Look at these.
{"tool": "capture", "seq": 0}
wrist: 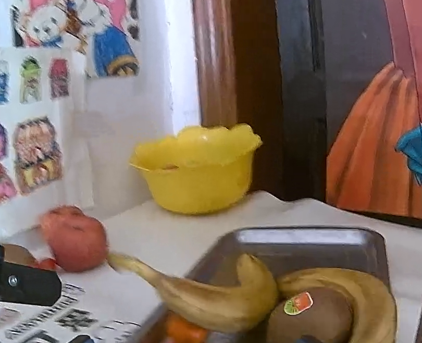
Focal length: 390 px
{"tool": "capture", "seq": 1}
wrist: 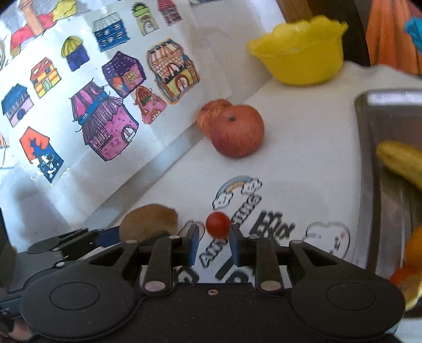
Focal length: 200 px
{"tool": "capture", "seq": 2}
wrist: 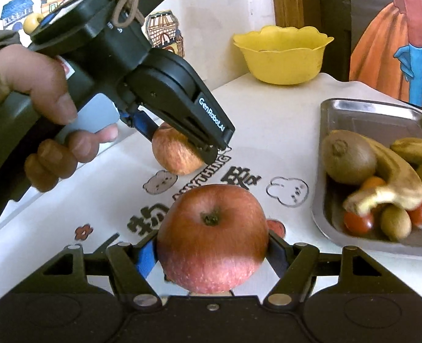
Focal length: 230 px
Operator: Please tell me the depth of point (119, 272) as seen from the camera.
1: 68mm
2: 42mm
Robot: 1: 68mm
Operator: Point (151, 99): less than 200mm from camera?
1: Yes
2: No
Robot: 1: Yes
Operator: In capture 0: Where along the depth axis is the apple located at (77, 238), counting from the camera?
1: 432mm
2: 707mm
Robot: 1: 432mm
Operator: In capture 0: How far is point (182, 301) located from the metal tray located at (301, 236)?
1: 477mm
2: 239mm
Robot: 2: 239mm
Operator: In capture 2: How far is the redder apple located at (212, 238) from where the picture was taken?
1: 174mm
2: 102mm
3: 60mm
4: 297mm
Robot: 2: 102mm
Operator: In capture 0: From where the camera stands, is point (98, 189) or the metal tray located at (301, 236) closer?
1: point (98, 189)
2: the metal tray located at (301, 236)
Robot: 2: the metal tray located at (301, 236)
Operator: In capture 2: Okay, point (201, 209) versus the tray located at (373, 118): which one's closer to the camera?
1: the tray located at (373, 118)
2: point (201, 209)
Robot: 2: point (201, 209)
